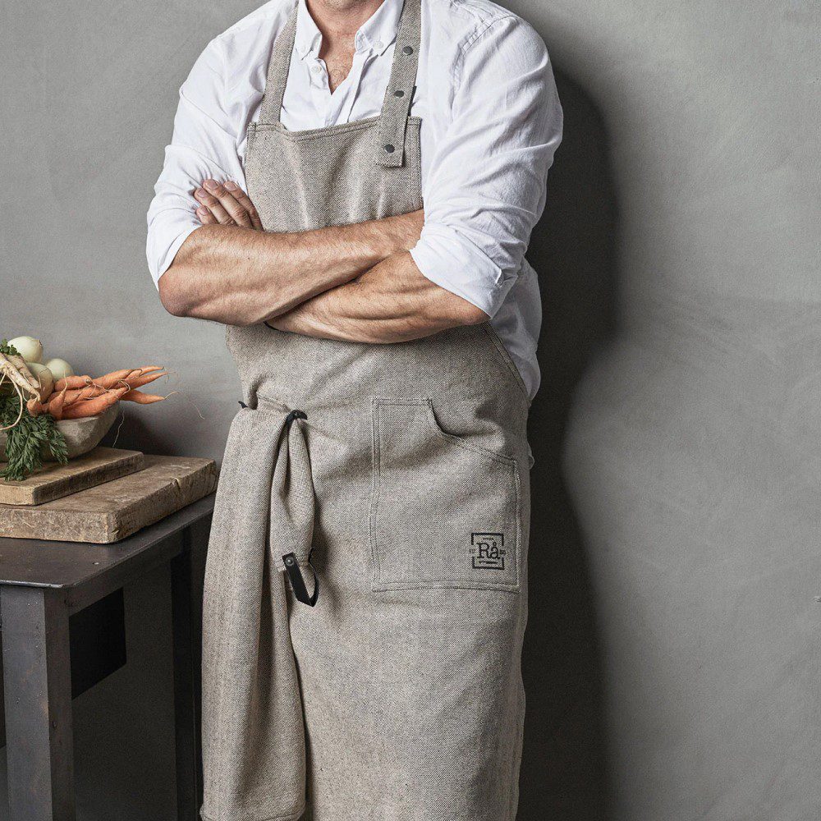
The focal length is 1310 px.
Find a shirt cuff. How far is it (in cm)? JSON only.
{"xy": [460, 268], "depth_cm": 154.1}
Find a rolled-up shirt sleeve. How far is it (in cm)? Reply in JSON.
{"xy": [492, 167], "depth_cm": 155.5}
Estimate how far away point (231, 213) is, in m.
1.692
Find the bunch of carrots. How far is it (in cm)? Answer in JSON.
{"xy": [96, 393], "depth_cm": 187.3}
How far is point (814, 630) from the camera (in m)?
1.872
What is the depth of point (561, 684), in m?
1.949
